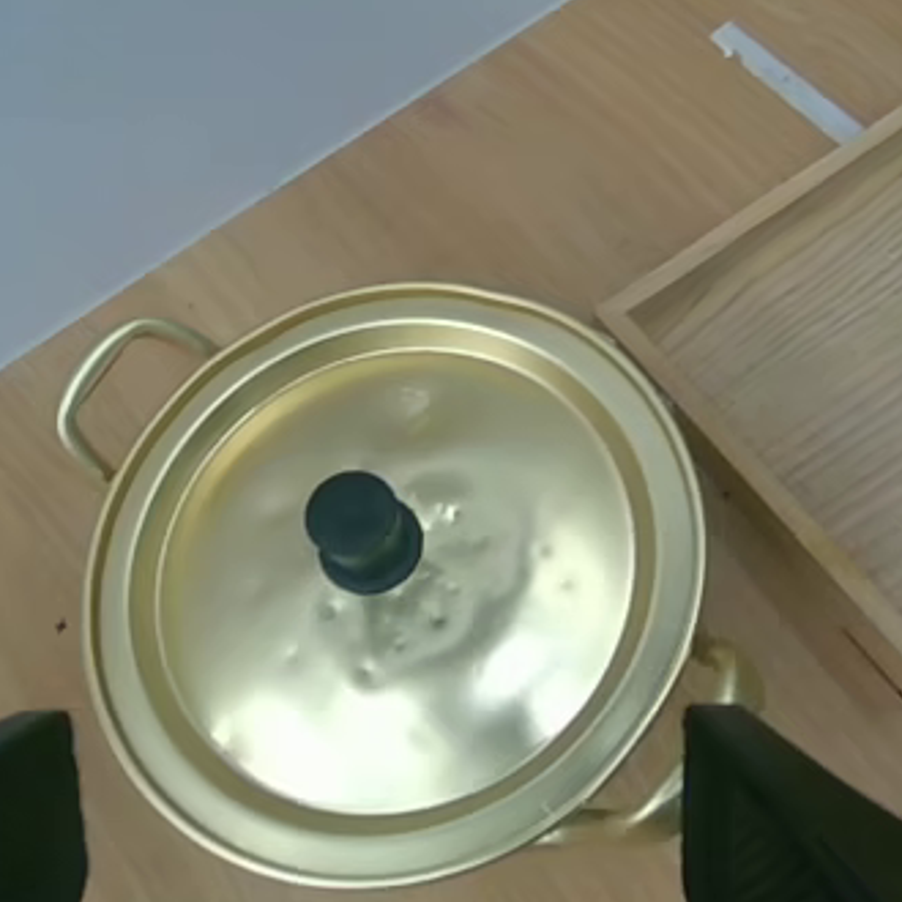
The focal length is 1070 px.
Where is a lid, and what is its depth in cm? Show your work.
Location: (474, 660)
Endpoints: (86, 586), (701, 586)
Size in the image = 701 - 86 = 615 px
Actual size: about 16.7 cm
Distance = focal length * actual size / size in the image = 1070 * 16.7 / 615 = 29.1 cm
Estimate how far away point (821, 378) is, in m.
0.353
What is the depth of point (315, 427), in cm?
30.7
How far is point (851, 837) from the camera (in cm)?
8.1
